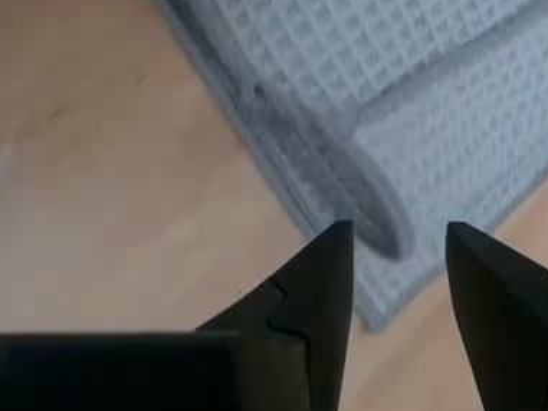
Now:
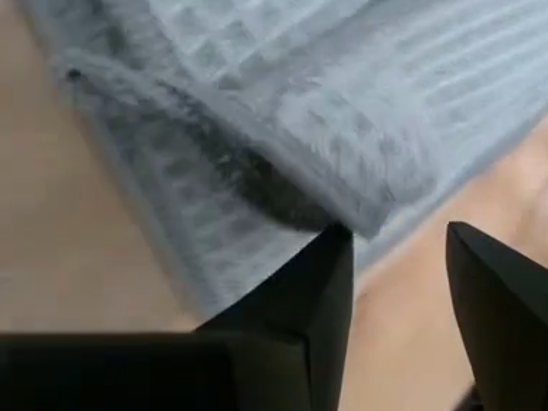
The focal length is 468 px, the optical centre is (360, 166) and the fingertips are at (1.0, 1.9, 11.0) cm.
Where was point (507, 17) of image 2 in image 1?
out of view
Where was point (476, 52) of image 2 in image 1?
[525, 81]
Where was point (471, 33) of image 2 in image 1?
[516, 69]
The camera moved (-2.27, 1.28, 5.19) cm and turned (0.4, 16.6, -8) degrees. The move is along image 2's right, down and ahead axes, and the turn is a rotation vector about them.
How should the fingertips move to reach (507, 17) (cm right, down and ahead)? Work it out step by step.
Match in image 1: out of view, so can't triangulate
Depth by eye ~ 14.8 cm
Right of the camera = (x - centre x) * depth / focal length = (507 - 360) * 14.8 / 468 = 4.6 cm
Down from the camera = (y - centre y) * depth / focal length = (17 - 166) * 14.8 / 468 = -4.7 cm
Offset = (right, down, depth) - fingertips = (4.6, -4.7, 14.8) - (1.0, 1.9, 11.0) = (3.6, -6.6, 3.8) cm
Between the fingers? no
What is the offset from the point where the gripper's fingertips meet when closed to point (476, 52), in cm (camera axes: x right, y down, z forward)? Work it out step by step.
Match in image 1: (525, 81)
Lens distortion: small
Corrected for the turn = (525, 81) rotated by (-0.4, -16.6, 8) degrees = (393, 102)
Disparity in x = 393 - 476 = -83 px
Pixels from centre = 393 - 360 = 33 px
Depth = (focal length * move right - pixels from centre * move ahead) / disparity = (468 * (-2.27) - 33 * 5.19) / (-83) = (-1062.36 - 171.27) / (-83) = -1233.63 / (-83) = 14.9 cm
Right of the camera = (x - centre x) * depth / focal length = (476 - 360) * 14.9 / 468 = 3.7 cm
Down from the camera = (y - centre y) * depth / focal length = (52 - 166) * 14.9 / 468 = -3.6 cm
Offset = (right, down, depth) - fingertips = (3.7, -3.6, 14.9) - (1.0, 1.9, 11.0) = (2.7, -5.5, 3.9) cm
Between the fingers? no
